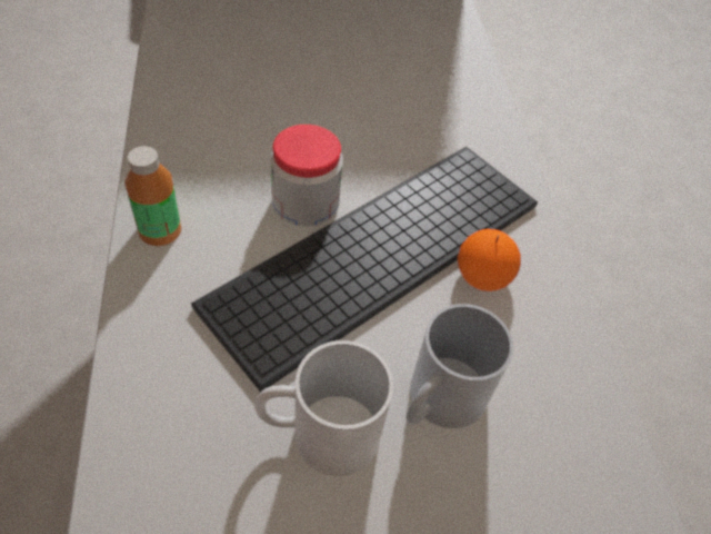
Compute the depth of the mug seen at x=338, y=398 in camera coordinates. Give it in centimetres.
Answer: The camera is 66.8 centimeters from the mug seen at x=338, y=398.
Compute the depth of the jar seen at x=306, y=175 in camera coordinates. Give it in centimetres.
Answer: The camera is 74.0 centimeters from the jar seen at x=306, y=175.
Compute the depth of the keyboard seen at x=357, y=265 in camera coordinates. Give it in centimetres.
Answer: The camera is 75.8 centimeters from the keyboard seen at x=357, y=265.
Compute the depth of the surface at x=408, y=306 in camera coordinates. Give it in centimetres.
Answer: The camera is 74.9 centimeters from the surface at x=408, y=306.
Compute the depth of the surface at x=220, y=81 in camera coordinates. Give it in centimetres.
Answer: The camera is 97.1 centimeters from the surface at x=220, y=81.
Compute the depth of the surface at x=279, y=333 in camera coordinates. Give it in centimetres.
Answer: The camera is 69.5 centimeters from the surface at x=279, y=333.
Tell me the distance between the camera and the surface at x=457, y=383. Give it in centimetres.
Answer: It's roughly 59.1 centimeters from the lens.
